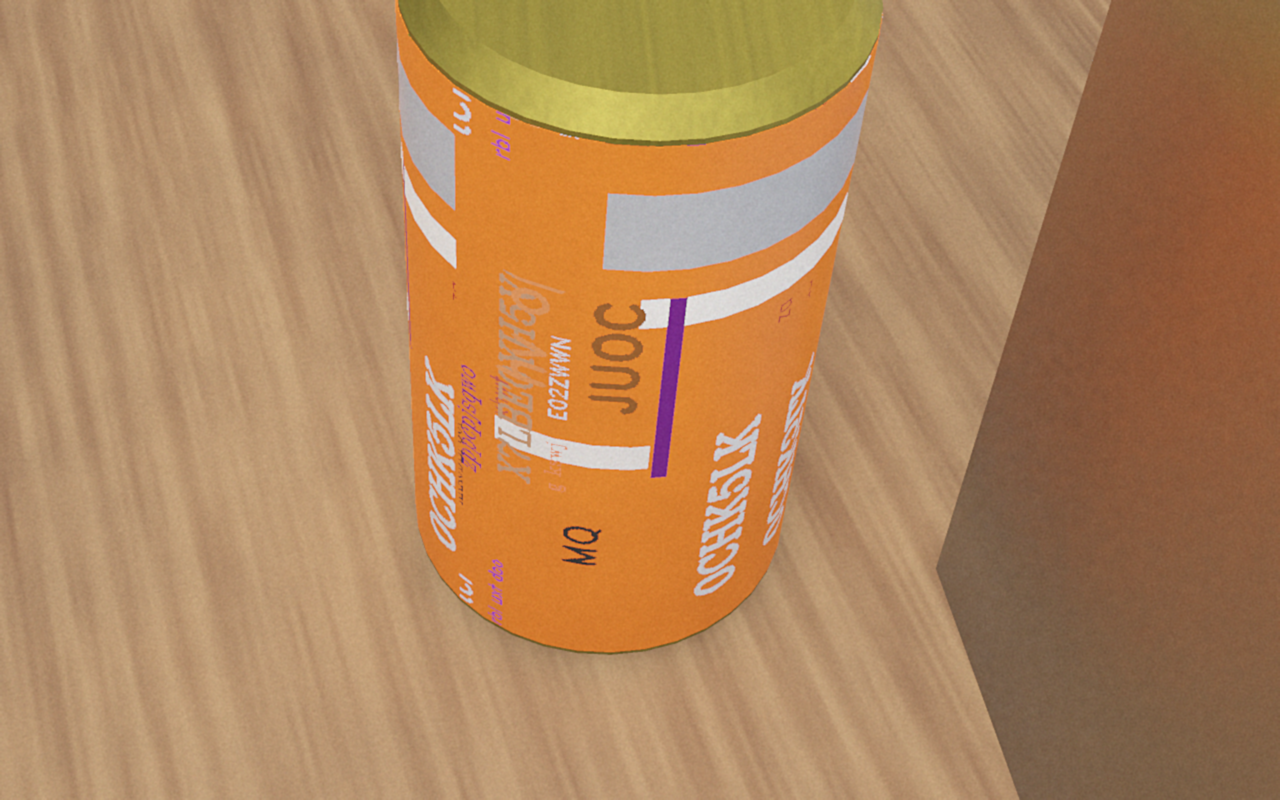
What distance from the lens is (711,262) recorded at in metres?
0.250

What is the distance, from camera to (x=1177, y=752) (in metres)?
0.247

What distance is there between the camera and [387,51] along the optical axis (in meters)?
0.426

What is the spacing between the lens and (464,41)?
23.7 centimetres

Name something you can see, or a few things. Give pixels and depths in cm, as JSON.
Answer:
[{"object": "can", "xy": [618, 295], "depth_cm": 25.2}]

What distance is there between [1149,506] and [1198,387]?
2.3 centimetres

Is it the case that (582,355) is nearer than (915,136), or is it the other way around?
(582,355)

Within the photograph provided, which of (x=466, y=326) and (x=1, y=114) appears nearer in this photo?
(x=466, y=326)

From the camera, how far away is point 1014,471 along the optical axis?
295 mm

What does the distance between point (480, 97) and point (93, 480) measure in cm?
14.1

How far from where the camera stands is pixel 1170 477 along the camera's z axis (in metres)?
0.241

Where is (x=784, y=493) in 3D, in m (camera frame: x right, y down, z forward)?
(0.024, 0.016, 0.317)

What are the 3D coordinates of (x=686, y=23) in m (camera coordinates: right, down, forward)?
(0.006, -0.049, 0.241)

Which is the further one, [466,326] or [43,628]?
[43,628]

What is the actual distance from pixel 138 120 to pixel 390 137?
0.054 metres

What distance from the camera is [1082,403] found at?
0.873ft

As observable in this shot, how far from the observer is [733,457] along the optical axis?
11.27 inches

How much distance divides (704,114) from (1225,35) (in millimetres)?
62
